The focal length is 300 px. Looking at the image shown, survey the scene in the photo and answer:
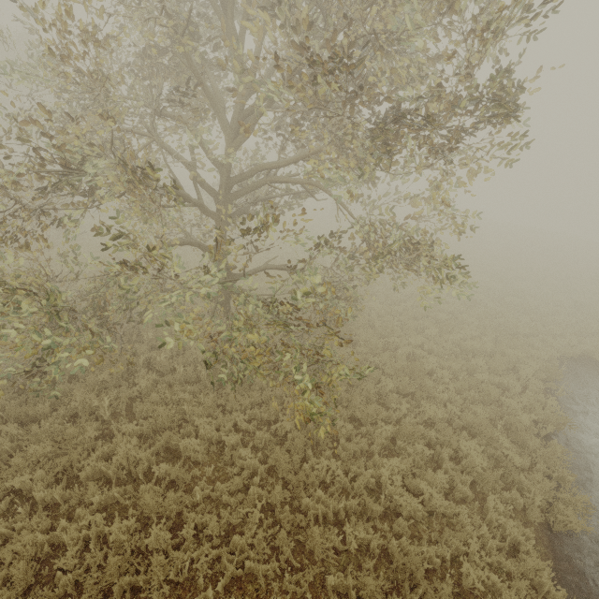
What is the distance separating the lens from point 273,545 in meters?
5.55

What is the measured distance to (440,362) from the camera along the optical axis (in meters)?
10.6

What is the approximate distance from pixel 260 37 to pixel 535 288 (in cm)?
2157

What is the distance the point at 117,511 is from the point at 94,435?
5.55 ft

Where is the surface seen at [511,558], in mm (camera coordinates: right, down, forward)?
(4134, 5046, 5840)

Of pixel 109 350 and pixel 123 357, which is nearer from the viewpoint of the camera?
pixel 109 350

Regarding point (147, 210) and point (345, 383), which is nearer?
point (147, 210)

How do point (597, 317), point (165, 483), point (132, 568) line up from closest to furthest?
1. point (132, 568)
2. point (165, 483)
3. point (597, 317)

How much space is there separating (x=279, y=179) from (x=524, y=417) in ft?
31.1

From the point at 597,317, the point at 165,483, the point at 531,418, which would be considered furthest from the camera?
the point at 597,317

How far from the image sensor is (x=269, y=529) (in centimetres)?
577

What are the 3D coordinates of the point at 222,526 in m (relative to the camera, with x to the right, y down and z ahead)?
(-1.45, 4.26, 5.62)

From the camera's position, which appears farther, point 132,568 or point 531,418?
point 531,418

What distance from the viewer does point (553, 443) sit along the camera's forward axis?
27.4 feet

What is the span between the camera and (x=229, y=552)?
5.38 meters

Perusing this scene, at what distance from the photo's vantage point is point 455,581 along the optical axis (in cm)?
540

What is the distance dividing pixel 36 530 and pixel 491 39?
33.7ft

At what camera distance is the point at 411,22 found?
3.76 meters

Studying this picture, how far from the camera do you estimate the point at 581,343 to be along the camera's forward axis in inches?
541

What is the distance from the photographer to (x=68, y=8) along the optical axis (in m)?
3.76

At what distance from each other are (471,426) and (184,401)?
26.0 feet

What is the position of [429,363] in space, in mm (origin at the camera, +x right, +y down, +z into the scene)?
(4528, 2239, 10461)
